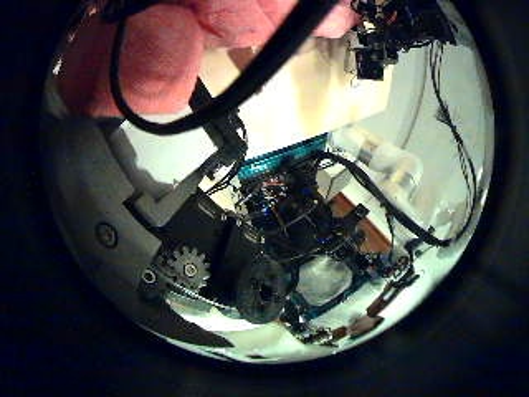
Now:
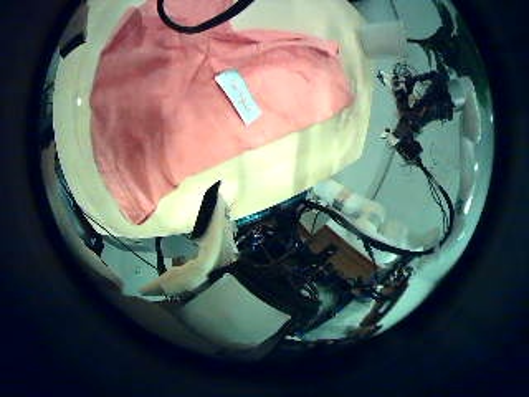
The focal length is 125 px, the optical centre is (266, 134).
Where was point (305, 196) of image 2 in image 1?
[323, 145]
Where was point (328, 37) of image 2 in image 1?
out of view
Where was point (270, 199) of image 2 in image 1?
[278, 136]
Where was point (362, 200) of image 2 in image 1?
[395, 150]
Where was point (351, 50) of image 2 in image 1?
out of view
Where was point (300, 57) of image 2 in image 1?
out of view
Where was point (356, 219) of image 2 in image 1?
[387, 174]
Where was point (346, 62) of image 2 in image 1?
out of view
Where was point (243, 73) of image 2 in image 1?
out of view
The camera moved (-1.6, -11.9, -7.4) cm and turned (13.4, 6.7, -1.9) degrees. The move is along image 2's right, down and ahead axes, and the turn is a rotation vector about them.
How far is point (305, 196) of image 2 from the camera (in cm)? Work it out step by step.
Same point in image 1: (323, 145)
Lens distortion: too large to triangulate
Estimated depth: about 50.5 cm
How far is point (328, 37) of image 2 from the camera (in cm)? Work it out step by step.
Same point in image 1: out of view, so can't triangulate
Estimated depth: about 27.6 cm
